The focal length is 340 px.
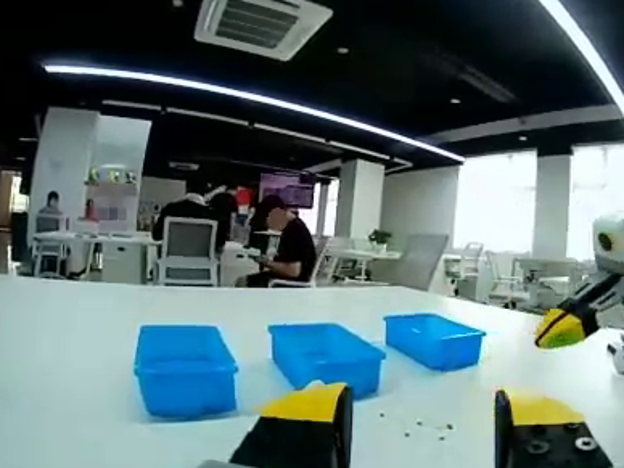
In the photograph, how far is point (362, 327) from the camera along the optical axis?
0.746m

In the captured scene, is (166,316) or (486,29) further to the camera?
(486,29)

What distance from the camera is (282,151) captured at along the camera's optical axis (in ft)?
18.586

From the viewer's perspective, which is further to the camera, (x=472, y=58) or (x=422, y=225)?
(x=422, y=225)

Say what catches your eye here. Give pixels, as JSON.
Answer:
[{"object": "white table", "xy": [52, 447]}]

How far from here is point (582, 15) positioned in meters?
1.465

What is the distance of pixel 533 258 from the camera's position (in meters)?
3.762

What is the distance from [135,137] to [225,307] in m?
3.614

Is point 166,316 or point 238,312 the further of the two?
point 238,312

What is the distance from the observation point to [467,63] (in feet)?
8.458

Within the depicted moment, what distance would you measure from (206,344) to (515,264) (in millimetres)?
4535

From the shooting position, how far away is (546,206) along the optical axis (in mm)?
3760

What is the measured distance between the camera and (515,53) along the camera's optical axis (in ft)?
7.286

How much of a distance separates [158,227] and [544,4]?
124.09 inches

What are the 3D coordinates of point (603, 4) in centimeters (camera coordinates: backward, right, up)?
(-125.5, 182.8, 166.0)

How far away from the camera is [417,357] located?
0.529m

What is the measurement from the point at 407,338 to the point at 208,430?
383mm

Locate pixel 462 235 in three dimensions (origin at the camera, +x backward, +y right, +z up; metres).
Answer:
(-4.673, 2.219, -0.027)
